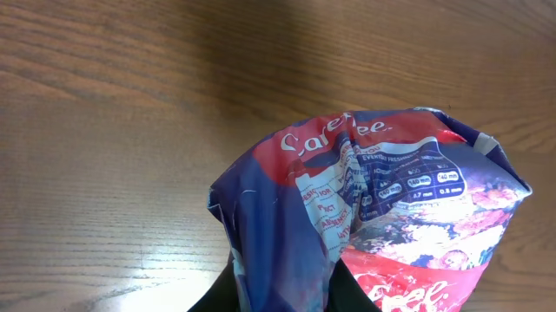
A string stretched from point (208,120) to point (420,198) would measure 25 cm.
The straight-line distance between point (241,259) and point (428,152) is 7 cm.
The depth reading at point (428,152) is 9 cm.
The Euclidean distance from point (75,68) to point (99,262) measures 18 cm.
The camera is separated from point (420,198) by 8 cm.
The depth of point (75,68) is 25 cm.
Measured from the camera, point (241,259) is 7 cm away.
